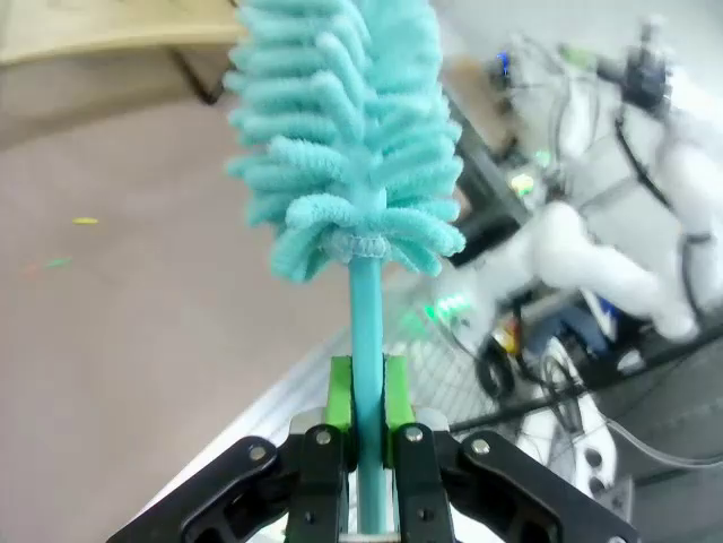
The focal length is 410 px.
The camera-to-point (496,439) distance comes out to 0.106 m.
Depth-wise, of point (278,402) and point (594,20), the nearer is point (278,402).
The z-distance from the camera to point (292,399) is 0.505 m.
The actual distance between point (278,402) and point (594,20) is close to 3.792 m.
